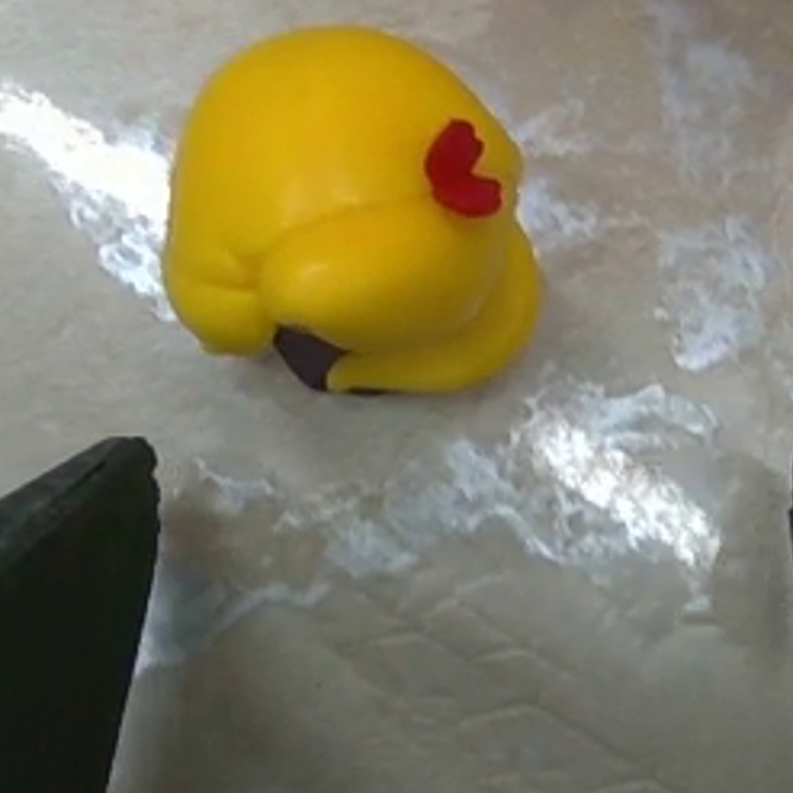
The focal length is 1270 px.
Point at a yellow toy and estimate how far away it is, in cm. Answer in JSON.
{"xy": [345, 216], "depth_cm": 11.3}
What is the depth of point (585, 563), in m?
0.158
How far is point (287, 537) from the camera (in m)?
0.159
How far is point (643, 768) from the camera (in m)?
0.152
